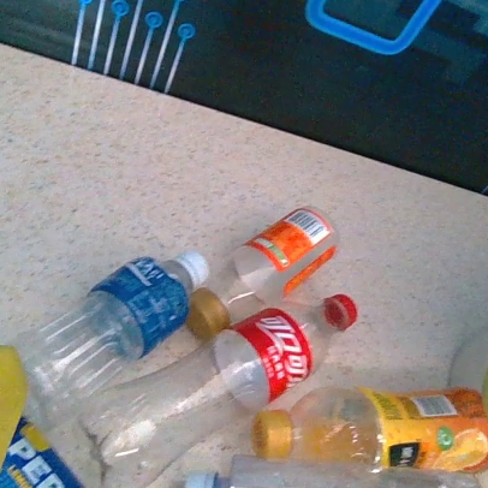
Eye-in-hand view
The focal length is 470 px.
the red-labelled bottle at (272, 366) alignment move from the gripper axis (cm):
1.4 right and 17.7 down
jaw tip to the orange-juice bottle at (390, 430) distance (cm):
28.3
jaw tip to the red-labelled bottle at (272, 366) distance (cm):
24.6
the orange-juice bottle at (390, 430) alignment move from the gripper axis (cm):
9.7 right and 21.9 down
